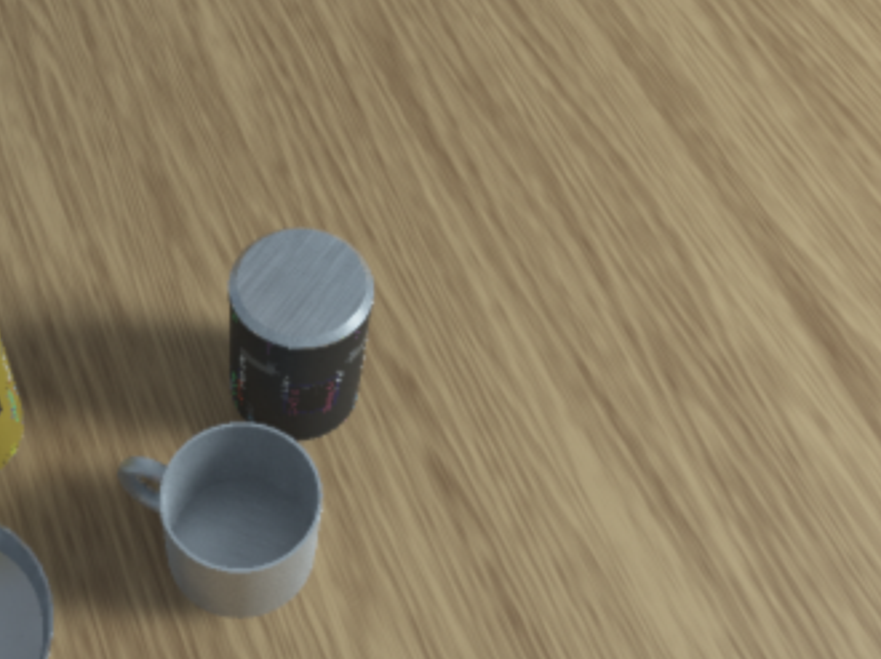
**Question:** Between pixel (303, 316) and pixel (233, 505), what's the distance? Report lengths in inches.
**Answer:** 4.9

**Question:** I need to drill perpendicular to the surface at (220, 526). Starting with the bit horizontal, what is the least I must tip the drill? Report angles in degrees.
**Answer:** 90

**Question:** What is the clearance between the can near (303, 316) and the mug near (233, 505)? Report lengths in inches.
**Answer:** 1.0

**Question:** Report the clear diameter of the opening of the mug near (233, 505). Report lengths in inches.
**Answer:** 3.0

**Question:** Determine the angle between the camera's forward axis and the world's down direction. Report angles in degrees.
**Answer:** 33

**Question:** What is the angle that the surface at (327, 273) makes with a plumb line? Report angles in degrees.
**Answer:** 90

